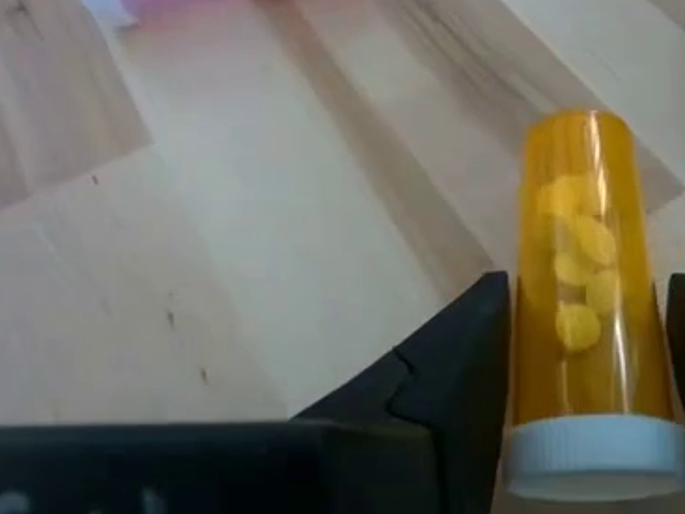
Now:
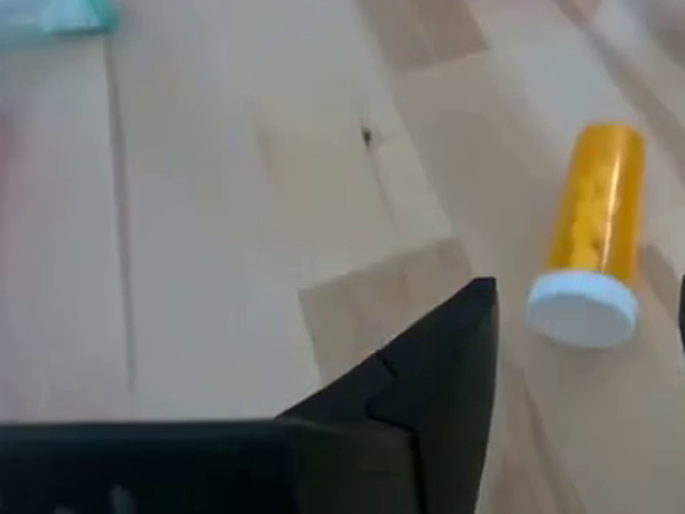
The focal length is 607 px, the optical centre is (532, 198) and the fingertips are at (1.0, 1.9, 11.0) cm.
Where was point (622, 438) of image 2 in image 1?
out of view
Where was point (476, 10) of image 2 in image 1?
[130, 67]
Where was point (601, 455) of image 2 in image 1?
out of view
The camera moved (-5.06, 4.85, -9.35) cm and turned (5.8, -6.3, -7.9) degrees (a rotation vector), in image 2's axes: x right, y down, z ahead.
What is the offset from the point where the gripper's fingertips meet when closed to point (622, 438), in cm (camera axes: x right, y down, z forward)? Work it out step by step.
Same point in image 1: out of view, so can't triangulate
Estimated depth ≈ 14.4 cm
Right of the camera = (x - centre x) × depth / focal length = (622 - 532) × 14.4 / 607 = 2.1 cm
Down from the camera = (y - centre y) × depth / focal length = (438 - 198) × 14.4 / 607 = 5.7 cm
Offset = (right, down, depth) - fingertips = (2.1, 5.7, 14.4) - (1.0, 1.9, 11.0) = (1.1, 3.8, 3.4) cm
Would closing now pinch that exact spot? no
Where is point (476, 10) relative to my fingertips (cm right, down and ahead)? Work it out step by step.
Same point in image 1: (130, 67)
Lens distortion: small
Corrected for the turn = (130, 67) rotated by (-5.8, 6.3, 7.9) degrees = (242, 91)
Shift in x = 242 - 476 = -234 px
Pixels from centre = 242 - 532 = -290 px
Depth = (focal length × move right - pixels from centre × move ahead) / shift = (607 × (-5.06) - (-290) × (-9.35)) / (-234) = (-3071.42 - 2711.5) / (-234) = -5782.92 / (-234) = 24.7 cm
Right of the camera = (x - centre x) × depth / focal length = (476 - 532) × 24.7 / 607 = -2.3 cm
Down from the camera = (y - centre y) × depth / focal length = (10 - 198) × 24.7 / 607 = -7.7 cm
Offset = (right, down, depth) - fingertips = (-2.3, -7.7, 24.7) - (1.0, 1.9, 11.0) = (-3.3, -9.6, 13.7) cm
Would closing now pinch that exact spot? no
